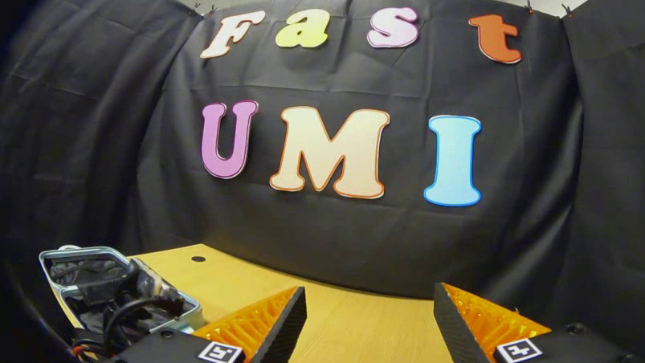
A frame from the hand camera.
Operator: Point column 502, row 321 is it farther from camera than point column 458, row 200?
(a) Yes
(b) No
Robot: b
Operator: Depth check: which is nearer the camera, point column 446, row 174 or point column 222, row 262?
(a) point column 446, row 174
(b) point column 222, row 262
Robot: a
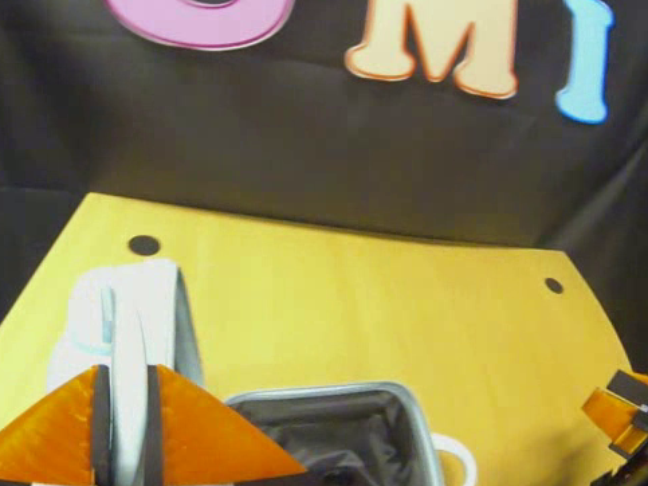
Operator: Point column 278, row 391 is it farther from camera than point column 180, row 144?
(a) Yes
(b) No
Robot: b
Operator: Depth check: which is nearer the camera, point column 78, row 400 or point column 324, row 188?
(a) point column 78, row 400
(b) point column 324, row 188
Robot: a
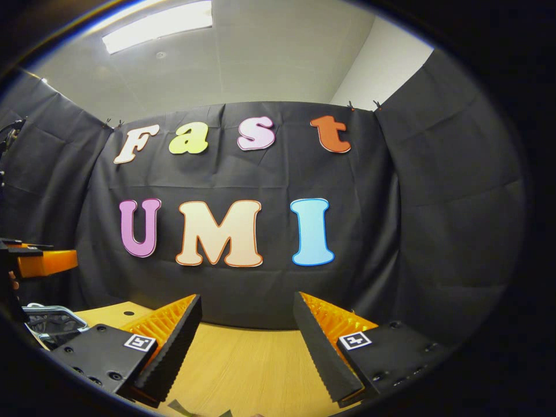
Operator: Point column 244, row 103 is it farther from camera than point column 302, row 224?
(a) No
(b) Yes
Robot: b
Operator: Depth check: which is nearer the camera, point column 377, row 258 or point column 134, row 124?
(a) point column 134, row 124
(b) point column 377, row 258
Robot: b
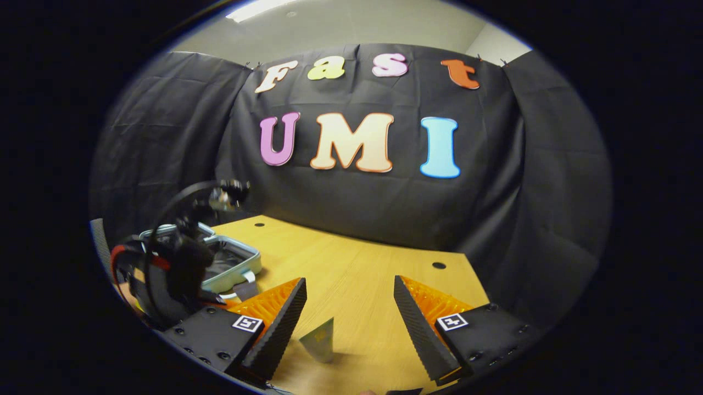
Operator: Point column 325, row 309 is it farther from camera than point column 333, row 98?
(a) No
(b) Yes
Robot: a
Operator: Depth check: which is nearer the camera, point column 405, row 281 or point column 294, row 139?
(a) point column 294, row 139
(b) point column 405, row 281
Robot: b
